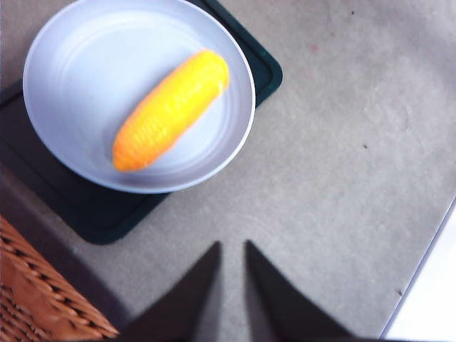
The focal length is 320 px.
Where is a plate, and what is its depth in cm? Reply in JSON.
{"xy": [102, 53], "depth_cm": 31.7}
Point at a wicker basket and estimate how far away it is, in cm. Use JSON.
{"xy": [41, 308], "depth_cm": 23.1}
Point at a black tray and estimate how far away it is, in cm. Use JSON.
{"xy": [102, 214], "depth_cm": 28.5}
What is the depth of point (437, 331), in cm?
34.5
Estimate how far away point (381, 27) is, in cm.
44.5
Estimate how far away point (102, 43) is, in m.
0.320
